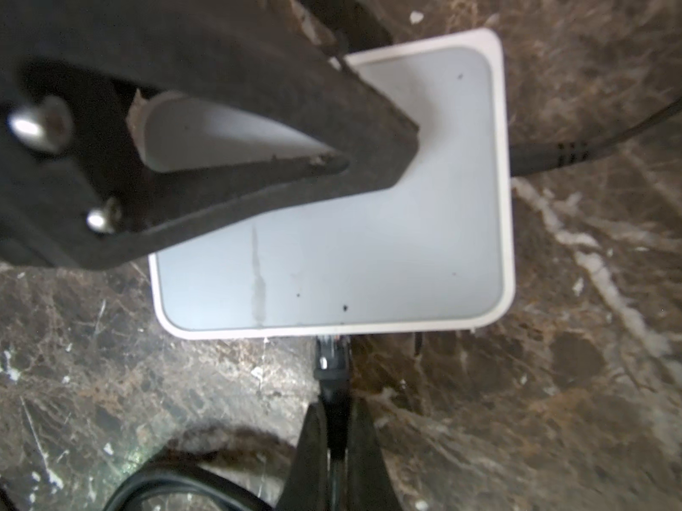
Relative to the camera, the plug seen at (329,359) sits at a depth of 89mm.
The spot at pixel (263,445) and the white switch seen at (350,230) sit about 87mm from each other.
The white switch seen at (350,230) appears at a camera distance of 77mm.
Measured in 3D, the distance from the marble bench seen at (593,354) to the black power lead seen at (550,151) is 61mm.
The scene depth at the marble bench seen at (593,354) is 91mm.
Of the black power lead seen at (550,151) and the spot at pixel (102,433), the one with the larger depth is the spot at pixel (102,433).
The direct distance between the spot at pixel (3,266) and the plug seen at (329,359) works out to 152mm.
The distance from the camera to the spot at pixel (648,55) comes out to 83mm.
